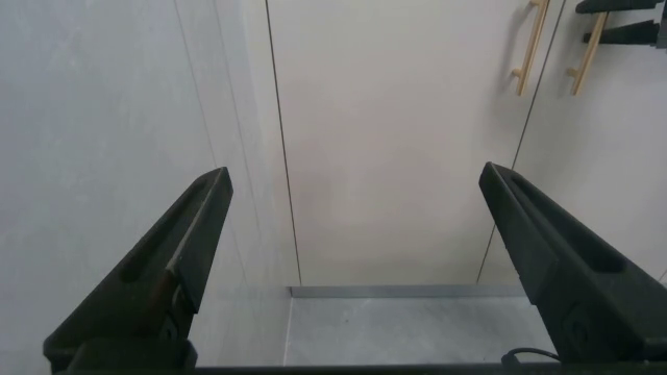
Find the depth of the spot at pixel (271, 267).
617 mm
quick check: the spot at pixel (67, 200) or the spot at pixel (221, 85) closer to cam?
the spot at pixel (67, 200)
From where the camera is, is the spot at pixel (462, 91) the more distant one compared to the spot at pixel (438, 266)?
no
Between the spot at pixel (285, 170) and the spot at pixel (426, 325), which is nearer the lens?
the spot at pixel (285, 170)
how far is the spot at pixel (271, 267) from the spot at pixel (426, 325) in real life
428 mm
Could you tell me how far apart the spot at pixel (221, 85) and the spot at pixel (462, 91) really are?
358 mm
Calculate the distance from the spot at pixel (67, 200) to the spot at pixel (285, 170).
449 mm
